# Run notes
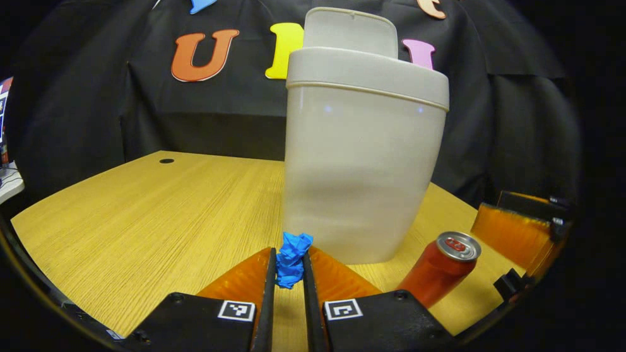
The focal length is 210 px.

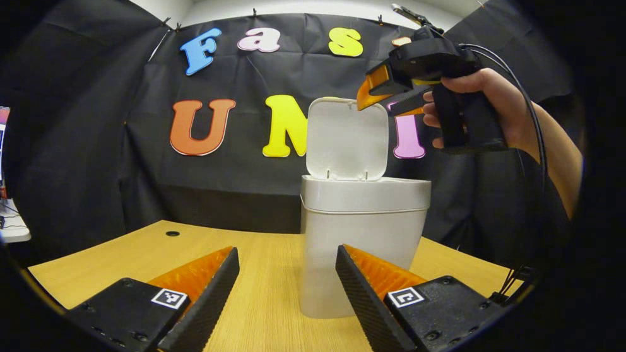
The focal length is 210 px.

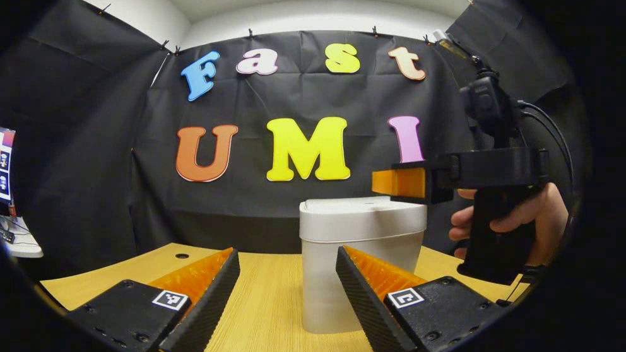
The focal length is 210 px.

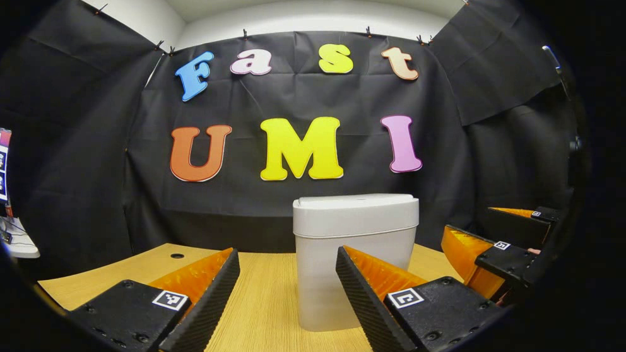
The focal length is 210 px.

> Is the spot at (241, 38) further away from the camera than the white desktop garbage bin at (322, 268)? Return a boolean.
True
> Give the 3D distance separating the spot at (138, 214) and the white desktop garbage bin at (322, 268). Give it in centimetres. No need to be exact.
Roughly 86 centimeters.
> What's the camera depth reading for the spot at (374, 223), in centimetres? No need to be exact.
Roughly 25 centimeters.
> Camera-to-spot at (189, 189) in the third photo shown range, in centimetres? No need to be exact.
Roughly 73 centimeters.
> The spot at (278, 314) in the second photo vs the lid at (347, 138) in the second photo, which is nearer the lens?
The spot at (278, 314) in the second photo.
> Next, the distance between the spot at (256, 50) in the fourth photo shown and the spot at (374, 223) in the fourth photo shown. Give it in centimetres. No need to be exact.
Roughly 106 centimeters.
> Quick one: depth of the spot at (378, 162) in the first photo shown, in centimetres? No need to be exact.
Roughly 20 centimeters.
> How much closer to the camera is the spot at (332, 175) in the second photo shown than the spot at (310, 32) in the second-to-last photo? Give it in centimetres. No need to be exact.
42 centimeters.
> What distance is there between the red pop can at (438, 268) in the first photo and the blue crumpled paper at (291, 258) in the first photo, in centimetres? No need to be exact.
Roughly 13 centimeters.
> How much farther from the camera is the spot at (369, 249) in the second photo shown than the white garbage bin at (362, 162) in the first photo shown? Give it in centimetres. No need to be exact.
5 centimeters.
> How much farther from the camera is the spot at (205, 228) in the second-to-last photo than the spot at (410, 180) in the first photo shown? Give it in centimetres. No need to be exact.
51 centimeters.
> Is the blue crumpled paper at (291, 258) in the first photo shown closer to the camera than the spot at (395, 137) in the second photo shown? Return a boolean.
True
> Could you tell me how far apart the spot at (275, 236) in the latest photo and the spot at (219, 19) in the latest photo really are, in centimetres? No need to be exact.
Roughly 166 centimeters.
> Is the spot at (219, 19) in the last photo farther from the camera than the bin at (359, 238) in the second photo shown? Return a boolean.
True
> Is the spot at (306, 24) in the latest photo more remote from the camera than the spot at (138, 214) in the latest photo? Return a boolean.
True
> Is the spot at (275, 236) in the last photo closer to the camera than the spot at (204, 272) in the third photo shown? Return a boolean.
False
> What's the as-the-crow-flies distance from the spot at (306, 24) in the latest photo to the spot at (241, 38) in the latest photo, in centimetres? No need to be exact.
Roughly 41 centimeters.
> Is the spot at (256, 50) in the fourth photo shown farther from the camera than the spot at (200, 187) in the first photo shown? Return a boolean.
True
